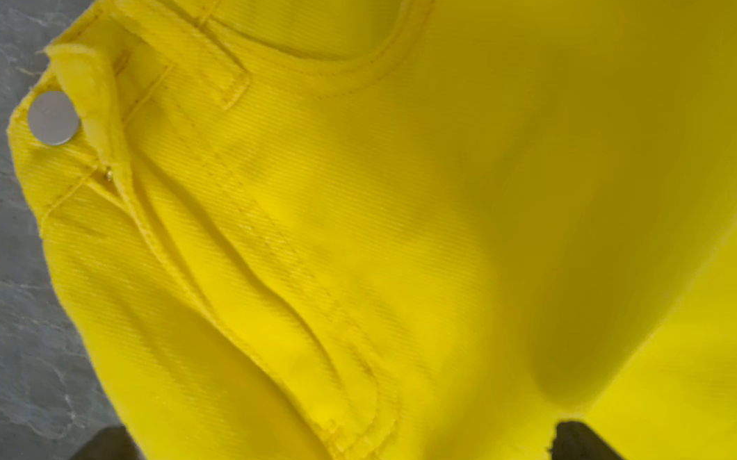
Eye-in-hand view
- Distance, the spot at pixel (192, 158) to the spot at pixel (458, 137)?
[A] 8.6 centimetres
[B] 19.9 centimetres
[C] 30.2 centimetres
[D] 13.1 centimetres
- [A]
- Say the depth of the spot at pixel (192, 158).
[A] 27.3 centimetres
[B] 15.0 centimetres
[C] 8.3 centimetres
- [B]
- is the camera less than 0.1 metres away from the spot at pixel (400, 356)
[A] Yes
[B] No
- [B]
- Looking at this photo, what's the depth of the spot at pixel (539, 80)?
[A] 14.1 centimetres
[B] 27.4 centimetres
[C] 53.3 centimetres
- [A]
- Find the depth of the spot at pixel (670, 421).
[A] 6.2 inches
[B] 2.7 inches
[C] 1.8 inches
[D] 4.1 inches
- [A]
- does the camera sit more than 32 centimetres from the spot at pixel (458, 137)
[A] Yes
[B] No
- [B]
